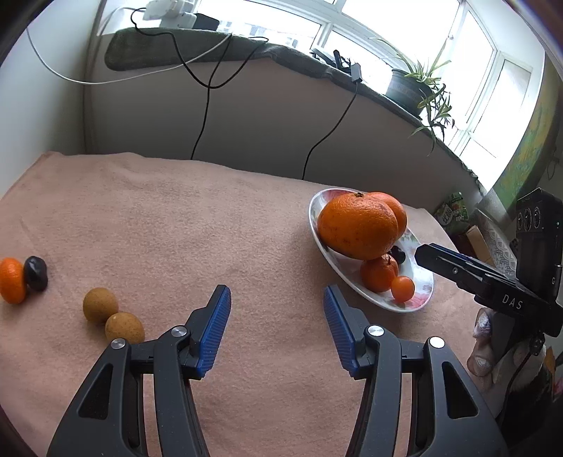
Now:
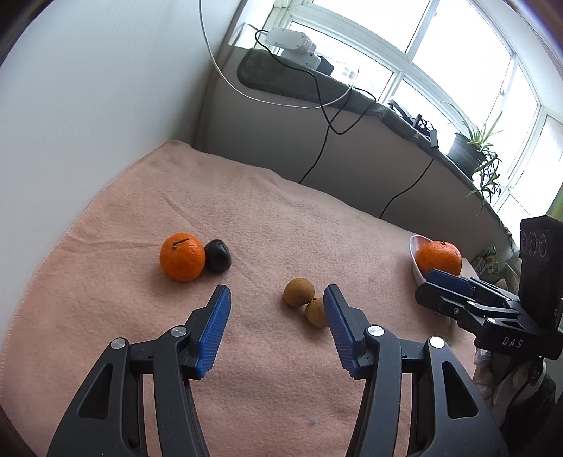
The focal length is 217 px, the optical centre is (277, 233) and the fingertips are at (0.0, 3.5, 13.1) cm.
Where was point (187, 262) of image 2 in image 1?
[4, 286]
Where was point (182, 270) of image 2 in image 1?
[7, 295]
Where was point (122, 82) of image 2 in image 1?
out of view
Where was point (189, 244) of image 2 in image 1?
[4, 268]
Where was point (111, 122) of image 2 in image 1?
out of view
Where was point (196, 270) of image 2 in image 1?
[14, 293]
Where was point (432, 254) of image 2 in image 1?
[336, 215]
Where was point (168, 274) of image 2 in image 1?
[5, 298]
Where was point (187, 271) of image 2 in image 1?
[9, 295]
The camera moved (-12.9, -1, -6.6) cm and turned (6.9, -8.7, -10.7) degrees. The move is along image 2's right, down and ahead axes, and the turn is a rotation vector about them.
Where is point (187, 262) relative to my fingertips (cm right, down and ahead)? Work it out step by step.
Match in image 1: (4, 286)
Lens distortion: too large to triangulate
Depth by eye ≈ 14.4 cm
Right of the camera ≈ -6.4 cm
Down from the camera ≈ 2.0 cm
From the fingertips = (right, down, depth) - fingertips = (-6.4, 2.0, 14.4) - (0.0, 3.5, 13.1) = (-6.4, -1.5, 1.3) cm
Is that point where the fingertips would close? no
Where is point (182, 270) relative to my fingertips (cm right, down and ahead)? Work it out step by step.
Match in image 1: (7, 295)
Lens distortion: too large to triangulate
Depth by eye ≈ 14.4 cm
Right of the camera ≈ -6.9 cm
Down from the camera ≈ 2.7 cm
From the fingertips = (right, down, depth) - fingertips = (-6.9, 2.7, 14.4) - (0.0, 3.5, 13.1) = (-6.9, -0.8, 1.3) cm
Is that point where the fingertips would close? no
